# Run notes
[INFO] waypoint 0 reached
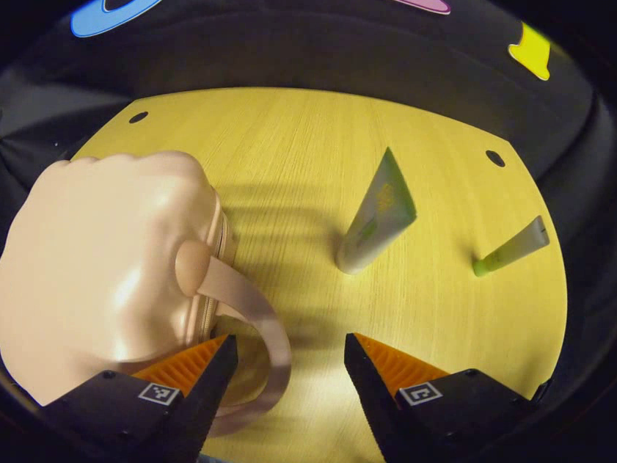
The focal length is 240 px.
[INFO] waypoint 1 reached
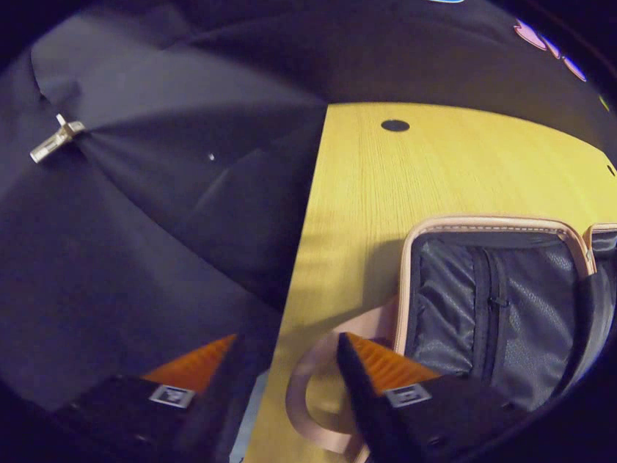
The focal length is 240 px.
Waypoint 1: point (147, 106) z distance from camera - 234 mm
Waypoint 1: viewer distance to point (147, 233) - 283 mm
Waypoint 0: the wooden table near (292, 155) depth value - 316 mm
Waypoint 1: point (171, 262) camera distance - 316 mm
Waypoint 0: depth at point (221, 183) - 286 mm
